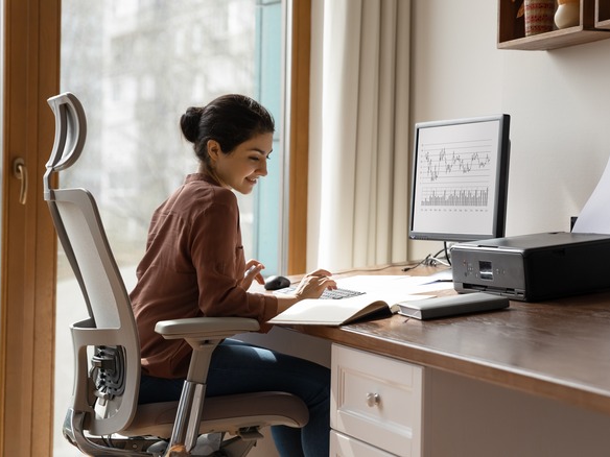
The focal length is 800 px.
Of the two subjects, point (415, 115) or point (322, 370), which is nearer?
point (322, 370)

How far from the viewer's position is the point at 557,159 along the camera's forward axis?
2.25 m

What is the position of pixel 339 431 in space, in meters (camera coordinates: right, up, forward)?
(0.07, -0.38, 1.52)

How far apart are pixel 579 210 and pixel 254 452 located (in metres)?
1.13

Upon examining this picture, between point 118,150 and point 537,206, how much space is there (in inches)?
51.5

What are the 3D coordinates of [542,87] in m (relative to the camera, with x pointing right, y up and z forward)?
(0.68, 0.40, 2.29)

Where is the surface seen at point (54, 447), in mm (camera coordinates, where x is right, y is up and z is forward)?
(-788, -689, 2520)

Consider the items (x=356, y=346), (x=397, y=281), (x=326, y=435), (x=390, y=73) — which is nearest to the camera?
(x=356, y=346)

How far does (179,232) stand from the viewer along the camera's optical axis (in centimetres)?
169

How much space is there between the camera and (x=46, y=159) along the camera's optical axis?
7.86ft

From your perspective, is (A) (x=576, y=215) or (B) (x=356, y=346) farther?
(A) (x=576, y=215)

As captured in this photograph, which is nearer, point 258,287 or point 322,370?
point 322,370

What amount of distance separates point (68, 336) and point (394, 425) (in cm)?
144

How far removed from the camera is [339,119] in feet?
9.48

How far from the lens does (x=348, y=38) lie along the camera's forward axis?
113 inches

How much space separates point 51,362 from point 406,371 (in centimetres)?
147

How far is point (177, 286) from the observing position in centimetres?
170

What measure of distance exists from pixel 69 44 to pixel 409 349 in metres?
1.64

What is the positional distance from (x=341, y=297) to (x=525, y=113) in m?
0.89

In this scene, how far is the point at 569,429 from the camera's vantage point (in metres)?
1.53

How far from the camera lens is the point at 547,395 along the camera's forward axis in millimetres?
1055

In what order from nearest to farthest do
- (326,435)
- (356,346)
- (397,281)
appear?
(356,346) < (326,435) < (397,281)

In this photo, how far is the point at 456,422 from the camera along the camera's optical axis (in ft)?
4.45
